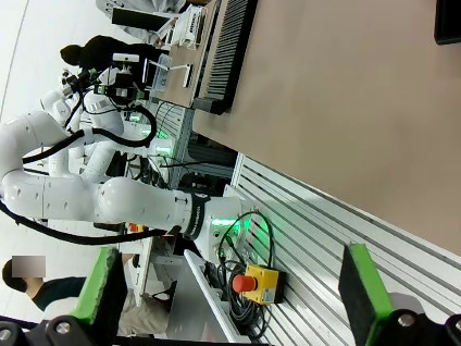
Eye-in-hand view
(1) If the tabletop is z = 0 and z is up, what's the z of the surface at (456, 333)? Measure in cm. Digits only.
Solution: 20.1
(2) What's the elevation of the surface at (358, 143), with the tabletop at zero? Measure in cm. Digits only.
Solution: 0.0
